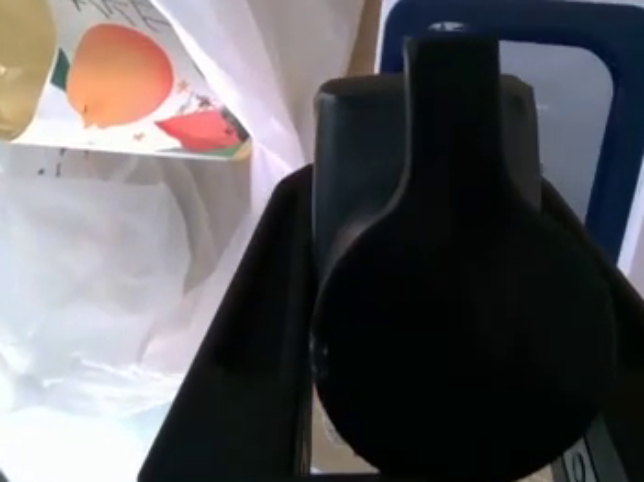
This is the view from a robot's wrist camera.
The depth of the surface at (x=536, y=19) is 16 cm.
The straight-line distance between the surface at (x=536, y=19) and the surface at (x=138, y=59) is 15 cm.
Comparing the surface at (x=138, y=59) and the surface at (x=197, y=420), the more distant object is the surface at (x=138, y=59).
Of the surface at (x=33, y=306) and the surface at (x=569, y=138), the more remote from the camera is the surface at (x=33, y=306).
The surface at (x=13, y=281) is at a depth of 33 cm.
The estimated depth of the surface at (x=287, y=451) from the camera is 7 cm.
